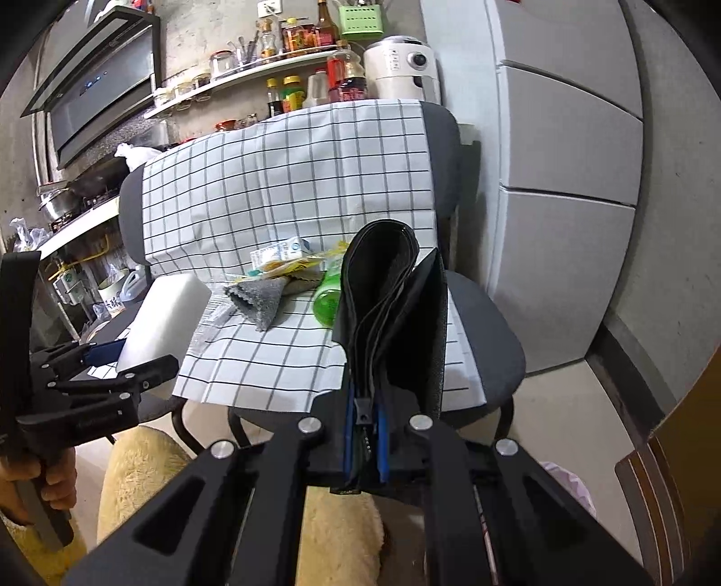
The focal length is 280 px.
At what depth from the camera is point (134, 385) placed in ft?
0.406

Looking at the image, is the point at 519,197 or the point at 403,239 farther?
the point at 519,197

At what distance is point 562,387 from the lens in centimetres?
73.5

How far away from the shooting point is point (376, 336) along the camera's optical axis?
0.113 metres

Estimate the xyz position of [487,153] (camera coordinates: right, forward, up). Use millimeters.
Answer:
(291, 517, 343)

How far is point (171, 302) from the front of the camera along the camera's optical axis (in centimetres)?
18.1

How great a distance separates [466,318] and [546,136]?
1.386ft

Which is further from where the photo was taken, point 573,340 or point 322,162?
point 573,340

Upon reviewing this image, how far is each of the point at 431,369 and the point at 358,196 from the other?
17.99 inches

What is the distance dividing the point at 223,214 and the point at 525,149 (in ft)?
2.072

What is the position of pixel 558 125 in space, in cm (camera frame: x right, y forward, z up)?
(40.9, 36.9, 36.6)

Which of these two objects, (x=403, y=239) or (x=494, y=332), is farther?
(x=494, y=332)

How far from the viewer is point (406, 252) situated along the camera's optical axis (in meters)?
0.133

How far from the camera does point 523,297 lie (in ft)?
2.013

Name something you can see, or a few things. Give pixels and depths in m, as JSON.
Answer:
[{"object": "small white-and-blue carton", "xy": [282, 251], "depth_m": 0.501}, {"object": "green bottle", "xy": [329, 298], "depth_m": 0.377}, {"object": "white appliance", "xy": [401, 68], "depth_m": 0.567}, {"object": "folded black bag", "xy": [392, 307], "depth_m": 0.120}, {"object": "grey chair", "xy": [491, 325], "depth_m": 0.368}, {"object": "grey fridge", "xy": [563, 180], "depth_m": 0.440}]

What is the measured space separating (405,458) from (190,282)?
0.204m

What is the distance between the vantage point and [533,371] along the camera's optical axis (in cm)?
79.5

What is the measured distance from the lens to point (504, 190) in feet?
1.582
